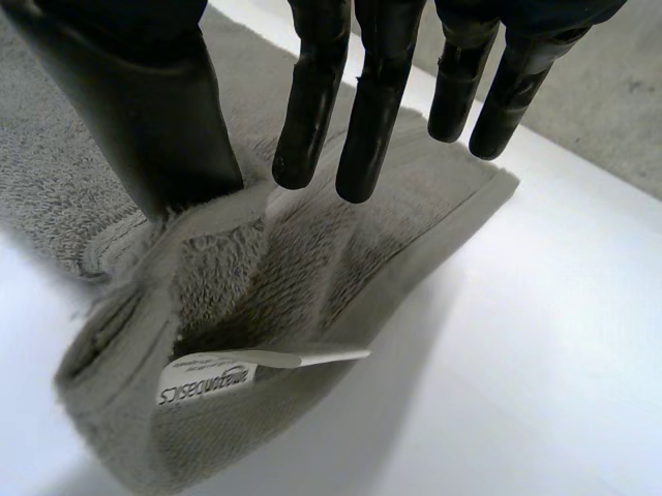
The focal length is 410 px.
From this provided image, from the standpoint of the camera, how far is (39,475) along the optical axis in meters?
0.211

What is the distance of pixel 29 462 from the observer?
0.703 ft

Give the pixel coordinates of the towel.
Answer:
(289, 270)

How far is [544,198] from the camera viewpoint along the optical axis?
483 millimetres

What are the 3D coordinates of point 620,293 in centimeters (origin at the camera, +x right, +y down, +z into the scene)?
(29.2, 4.9, 40.3)

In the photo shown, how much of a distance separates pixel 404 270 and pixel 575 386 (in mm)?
159

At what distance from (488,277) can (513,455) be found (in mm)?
154

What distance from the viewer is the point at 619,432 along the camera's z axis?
29.8 centimetres

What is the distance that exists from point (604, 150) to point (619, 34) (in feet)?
0.481

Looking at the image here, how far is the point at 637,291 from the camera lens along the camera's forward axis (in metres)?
0.413

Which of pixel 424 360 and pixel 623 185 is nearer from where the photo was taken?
pixel 424 360

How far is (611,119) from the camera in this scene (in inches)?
21.68

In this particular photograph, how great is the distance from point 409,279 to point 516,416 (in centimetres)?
12.7

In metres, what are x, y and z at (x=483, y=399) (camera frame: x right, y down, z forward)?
(0.111, 0.111, 0.289)

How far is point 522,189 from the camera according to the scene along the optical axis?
481 mm

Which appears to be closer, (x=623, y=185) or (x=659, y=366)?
(x=659, y=366)

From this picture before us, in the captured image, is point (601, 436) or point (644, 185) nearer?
point (601, 436)

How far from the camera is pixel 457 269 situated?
0.369m
